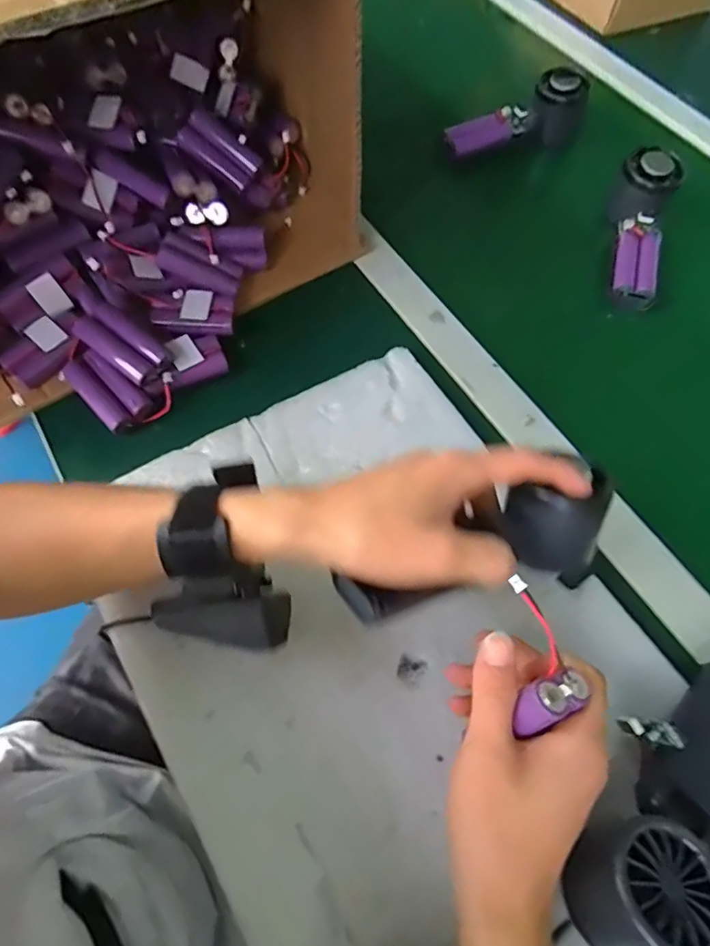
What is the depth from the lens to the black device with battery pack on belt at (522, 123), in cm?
58.2
